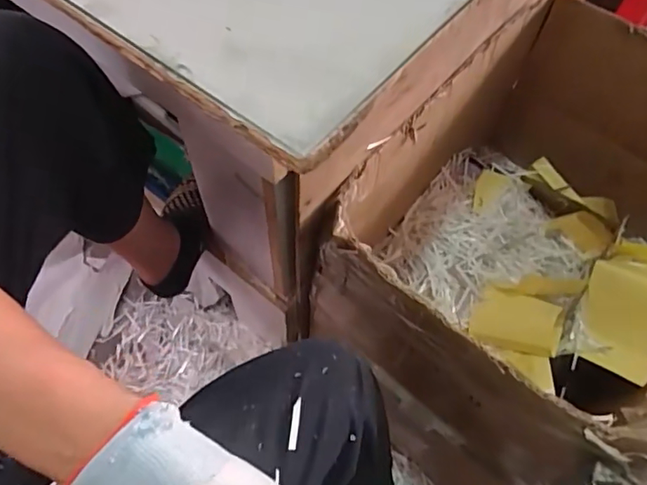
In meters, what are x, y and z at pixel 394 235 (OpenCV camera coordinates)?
(0.117, -0.013, 0.859)

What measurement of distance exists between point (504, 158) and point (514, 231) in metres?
0.242

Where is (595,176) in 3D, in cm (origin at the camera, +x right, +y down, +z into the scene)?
(48.6, -11.8, 91.6)

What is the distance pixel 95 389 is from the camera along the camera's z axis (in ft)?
0.924

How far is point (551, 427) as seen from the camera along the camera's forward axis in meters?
0.485

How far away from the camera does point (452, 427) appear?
2.083 ft

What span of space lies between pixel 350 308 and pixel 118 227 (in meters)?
0.283

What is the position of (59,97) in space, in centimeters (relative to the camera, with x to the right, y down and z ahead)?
(-19.5, -10.8, 38.8)

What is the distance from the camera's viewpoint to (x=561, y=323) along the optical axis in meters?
0.736

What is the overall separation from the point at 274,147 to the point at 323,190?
0.234 m

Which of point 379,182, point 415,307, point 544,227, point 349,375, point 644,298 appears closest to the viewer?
point 349,375

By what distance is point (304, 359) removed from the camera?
1.508 ft

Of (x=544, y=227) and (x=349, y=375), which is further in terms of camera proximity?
(x=544, y=227)

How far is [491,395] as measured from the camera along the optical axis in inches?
20.95

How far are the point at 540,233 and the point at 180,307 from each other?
697 mm

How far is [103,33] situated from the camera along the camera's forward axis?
35.5 centimetres

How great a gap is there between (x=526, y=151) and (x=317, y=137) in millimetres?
794

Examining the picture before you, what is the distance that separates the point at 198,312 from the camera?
107.7 centimetres

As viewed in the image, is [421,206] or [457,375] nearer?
[457,375]

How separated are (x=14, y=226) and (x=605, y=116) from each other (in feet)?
2.789

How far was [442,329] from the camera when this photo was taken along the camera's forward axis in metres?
0.498

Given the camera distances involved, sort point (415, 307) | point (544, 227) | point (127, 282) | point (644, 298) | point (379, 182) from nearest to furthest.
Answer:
1. point (415, 307)
2. point (379, 182)
3. point (644, 298)
4. point (544, 227)
5. point (127, 282)

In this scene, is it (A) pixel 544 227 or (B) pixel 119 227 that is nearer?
(B) pixel 119 227
